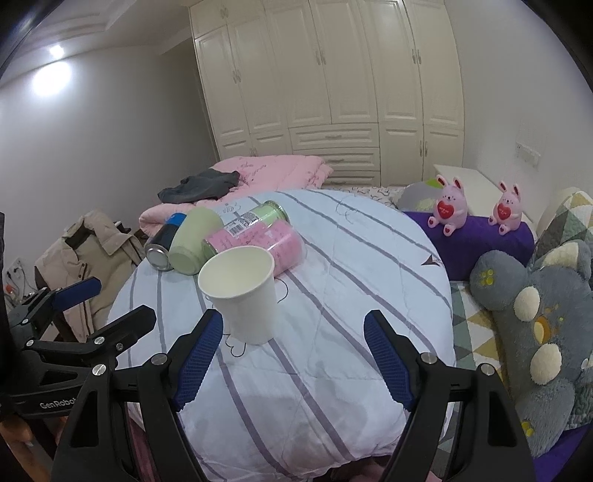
Operator: How wide does the hand have to open to take the paper cup at <237, 278>?
(A) 0.294 meters (B) 0.099 meters (C) 0.170 meters (D) 0.057 meters
Robot: D
Operator: Please tell me the depth of the paper cup at <237, 278> as seen from the camera.
(A) 0.110 meters (B) 0.224 meters
Robot: B
Operator: Please report the distance between the lens and the purple cushion at <460, 251>.
(A) 0.551 meters (B) 1.205 meters
Robot: A
